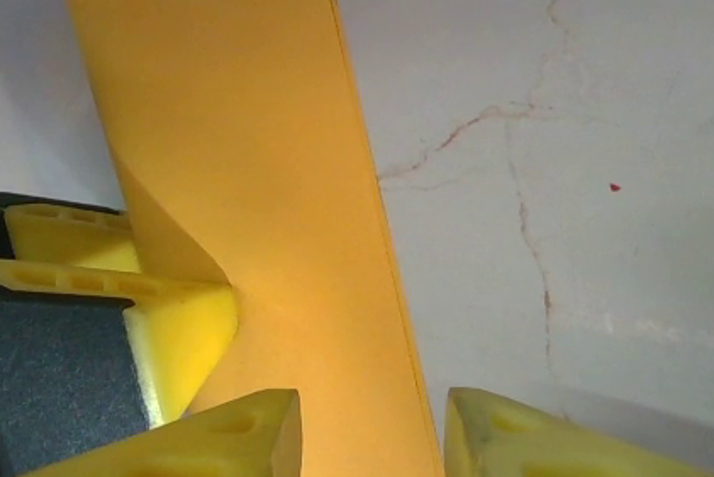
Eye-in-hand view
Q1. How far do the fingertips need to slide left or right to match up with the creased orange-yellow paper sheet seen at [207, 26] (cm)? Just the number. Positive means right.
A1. -4.3

